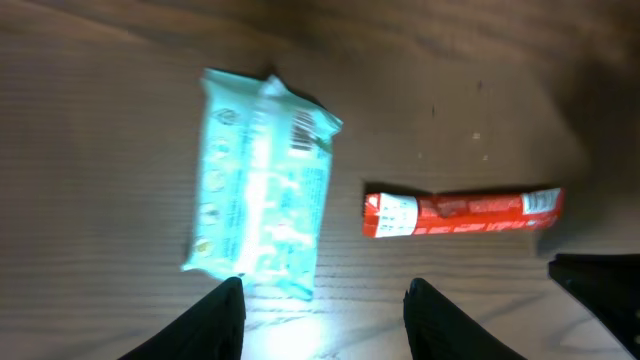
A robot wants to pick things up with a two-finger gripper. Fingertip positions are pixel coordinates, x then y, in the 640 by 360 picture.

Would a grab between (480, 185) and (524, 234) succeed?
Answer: No

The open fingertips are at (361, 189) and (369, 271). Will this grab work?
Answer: No

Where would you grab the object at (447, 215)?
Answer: [[457, 243], [474, 181]]

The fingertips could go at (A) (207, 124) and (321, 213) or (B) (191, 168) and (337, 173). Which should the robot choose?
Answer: B

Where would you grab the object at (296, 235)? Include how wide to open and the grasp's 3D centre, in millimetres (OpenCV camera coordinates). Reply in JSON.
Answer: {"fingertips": [[189, 175], [332, 198]], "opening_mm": 90, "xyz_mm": [-37, 4, 204]}

